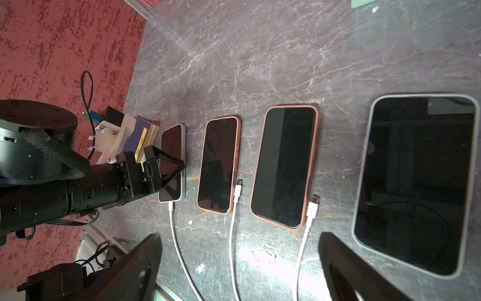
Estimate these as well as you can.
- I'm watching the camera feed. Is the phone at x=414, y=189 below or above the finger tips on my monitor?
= above
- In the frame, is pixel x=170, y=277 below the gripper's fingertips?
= yes
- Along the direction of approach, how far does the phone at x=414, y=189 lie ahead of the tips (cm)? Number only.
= 6.4
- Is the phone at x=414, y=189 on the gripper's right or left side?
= right
